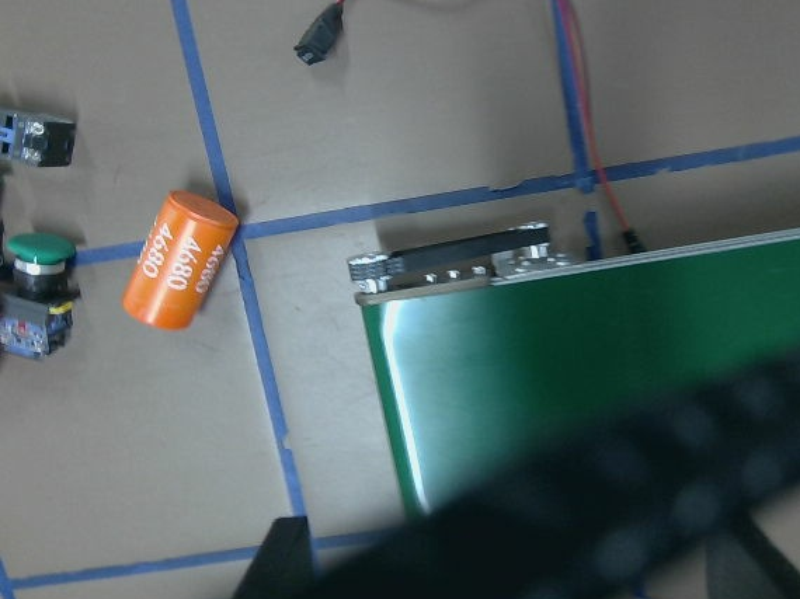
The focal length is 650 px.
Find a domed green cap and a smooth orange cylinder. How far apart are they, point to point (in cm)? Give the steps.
Domed green cap: at (35, 248), depth ≈ 42.4 cm
Smooth orange cylinder: at (185, 248), depth ≈ 40.8 cm
Difference in the image plane ≈ 10.5 cm
Depth difference = 42.4 - 40.8 = 1.6 cm
Total distance = √(difference in the image plane² + depth difference²) = √(10.5² + 1.6²) = 10.6 cm
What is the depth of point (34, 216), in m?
0.450
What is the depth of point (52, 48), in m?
0.425
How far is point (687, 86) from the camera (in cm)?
42.3
